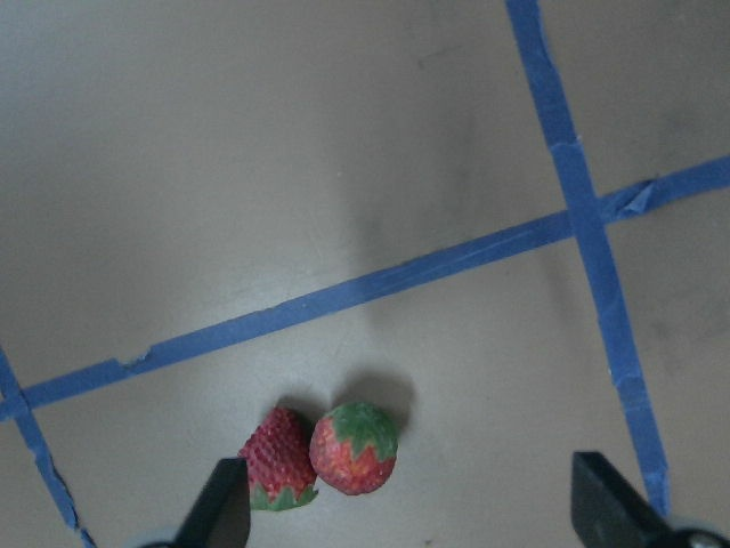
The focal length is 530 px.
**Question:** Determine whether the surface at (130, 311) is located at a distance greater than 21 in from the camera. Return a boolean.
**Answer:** False

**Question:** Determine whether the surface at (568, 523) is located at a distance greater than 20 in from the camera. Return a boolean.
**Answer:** False

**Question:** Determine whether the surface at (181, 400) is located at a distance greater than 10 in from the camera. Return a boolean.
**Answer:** False

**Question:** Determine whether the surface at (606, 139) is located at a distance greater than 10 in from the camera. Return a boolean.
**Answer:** False

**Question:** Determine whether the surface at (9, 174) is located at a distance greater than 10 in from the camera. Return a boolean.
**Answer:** False

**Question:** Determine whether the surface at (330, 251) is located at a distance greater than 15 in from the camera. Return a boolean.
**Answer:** False

